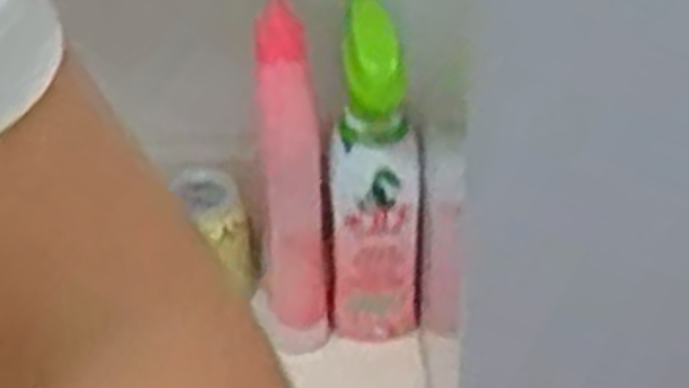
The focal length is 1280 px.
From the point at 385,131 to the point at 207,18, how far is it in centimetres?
13.7

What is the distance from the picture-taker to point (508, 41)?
743 millimetres

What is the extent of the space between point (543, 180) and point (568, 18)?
0.489 feet

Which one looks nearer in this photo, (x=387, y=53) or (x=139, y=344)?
(x=139, y=344)

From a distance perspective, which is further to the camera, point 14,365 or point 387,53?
point 387,53

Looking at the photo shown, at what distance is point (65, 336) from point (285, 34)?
569 mm

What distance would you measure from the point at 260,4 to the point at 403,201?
156mm

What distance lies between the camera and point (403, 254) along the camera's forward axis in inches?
32.96

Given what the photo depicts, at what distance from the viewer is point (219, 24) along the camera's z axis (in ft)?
2.703

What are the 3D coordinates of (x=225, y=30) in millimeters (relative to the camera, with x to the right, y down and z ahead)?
(-77, -106, 822)

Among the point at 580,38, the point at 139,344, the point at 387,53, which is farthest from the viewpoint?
the point at 387,53

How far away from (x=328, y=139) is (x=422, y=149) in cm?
6.8

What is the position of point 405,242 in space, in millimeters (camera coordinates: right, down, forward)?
(40, 32, 835)

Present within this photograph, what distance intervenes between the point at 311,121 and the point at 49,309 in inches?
22.84

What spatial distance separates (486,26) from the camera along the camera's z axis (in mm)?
742

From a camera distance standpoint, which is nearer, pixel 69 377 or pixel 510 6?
pixel 69 377

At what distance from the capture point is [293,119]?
2.705 ft

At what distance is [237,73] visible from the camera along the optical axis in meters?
0.831

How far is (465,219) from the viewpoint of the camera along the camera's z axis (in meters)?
0.823

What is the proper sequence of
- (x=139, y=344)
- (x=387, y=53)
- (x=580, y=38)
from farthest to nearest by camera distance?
(x=387, y=53), (x=580, y=38), (x=139, y=344)

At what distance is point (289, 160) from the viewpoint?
841 millimetres

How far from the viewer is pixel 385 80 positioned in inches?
31.00

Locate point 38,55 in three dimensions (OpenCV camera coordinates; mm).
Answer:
(-56, -25, 234)
